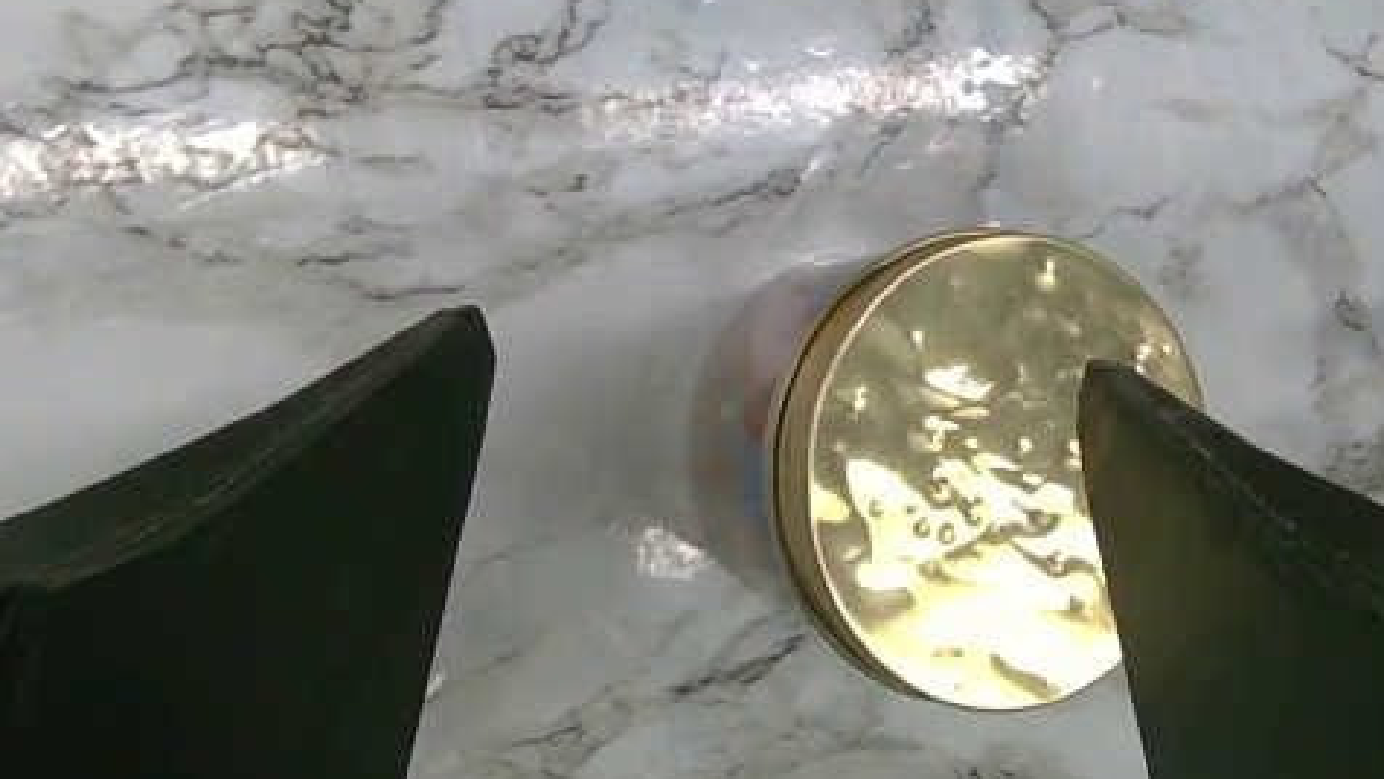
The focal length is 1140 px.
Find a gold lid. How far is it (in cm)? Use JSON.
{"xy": [940, 542], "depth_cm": 18.8}
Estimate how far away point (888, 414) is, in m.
0.19
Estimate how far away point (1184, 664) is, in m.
0.11
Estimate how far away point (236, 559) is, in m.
0.09
